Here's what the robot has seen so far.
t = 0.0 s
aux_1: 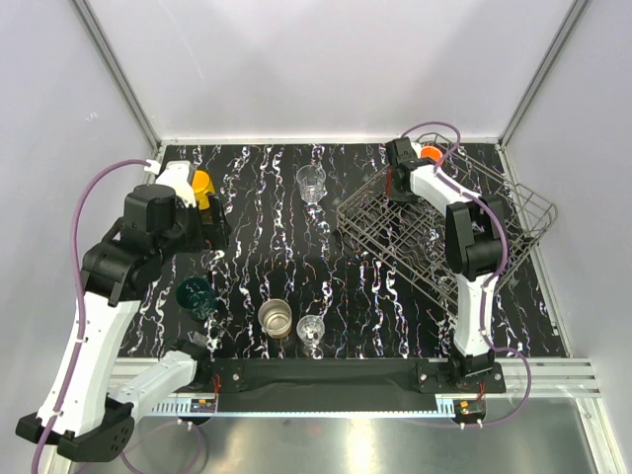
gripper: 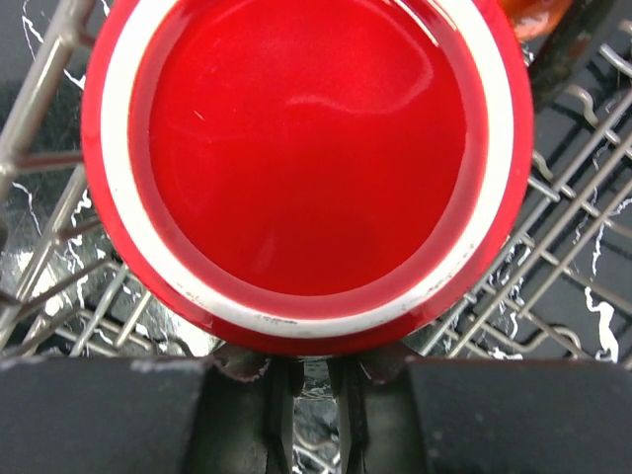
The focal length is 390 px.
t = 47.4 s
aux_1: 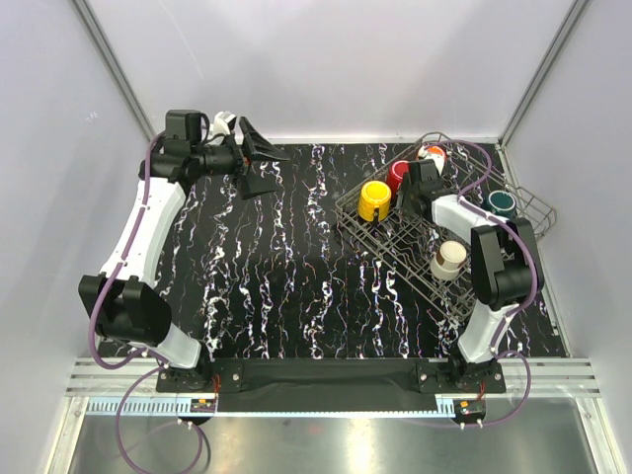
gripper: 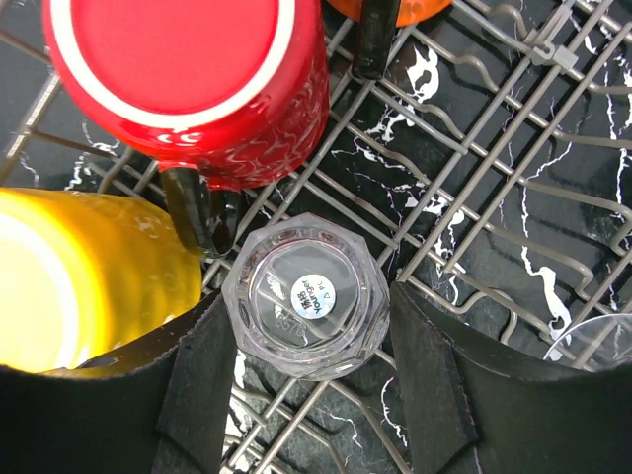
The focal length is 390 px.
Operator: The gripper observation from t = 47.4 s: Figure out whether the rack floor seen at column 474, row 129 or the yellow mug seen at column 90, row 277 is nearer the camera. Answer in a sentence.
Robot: Comparing how far the yellow mug seen at column 90, row 277 and the rack floor seen at column 474, row 129 are from the camera, the nearer is the yellow mug.
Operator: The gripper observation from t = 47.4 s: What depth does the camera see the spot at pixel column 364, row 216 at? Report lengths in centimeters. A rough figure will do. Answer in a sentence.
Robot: The camera's distance to the spot at pixel column 364, row 216 comes out to 20 cm.
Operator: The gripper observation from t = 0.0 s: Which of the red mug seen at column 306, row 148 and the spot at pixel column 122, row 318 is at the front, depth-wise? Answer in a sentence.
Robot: Between the spot at pixel column 122, row 318 and the red mug seen at column 306, row 148, the nearer to the camera turns out to be the red mug seen at column 306, row 148.
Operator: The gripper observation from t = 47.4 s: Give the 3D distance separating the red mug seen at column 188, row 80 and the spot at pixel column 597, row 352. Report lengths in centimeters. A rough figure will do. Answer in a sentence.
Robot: The vector from the red mug seen at column 188, row 80 to the spot at pixel column 597, row 352 has a length of 23 cm.
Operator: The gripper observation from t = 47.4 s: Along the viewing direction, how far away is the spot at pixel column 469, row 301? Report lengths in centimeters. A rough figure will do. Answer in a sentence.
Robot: Looking through the camera, the spot at pixel column 469, row 301 is about 20 cm away.
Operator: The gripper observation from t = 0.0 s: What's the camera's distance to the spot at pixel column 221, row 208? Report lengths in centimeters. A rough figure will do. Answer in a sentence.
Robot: From the lens, the spot at pixel column 221, row 208 is about 7 cm away.
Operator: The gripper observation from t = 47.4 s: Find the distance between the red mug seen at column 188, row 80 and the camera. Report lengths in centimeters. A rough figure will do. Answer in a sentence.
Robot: Looking through the camera, the red mug seen at column 188, row 80 is about 11 cm away.
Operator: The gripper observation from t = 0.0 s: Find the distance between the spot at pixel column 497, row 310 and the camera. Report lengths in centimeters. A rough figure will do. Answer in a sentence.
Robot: From where the picture was taken, the spot at pixel column 497, row 310 is about 20 cm away.
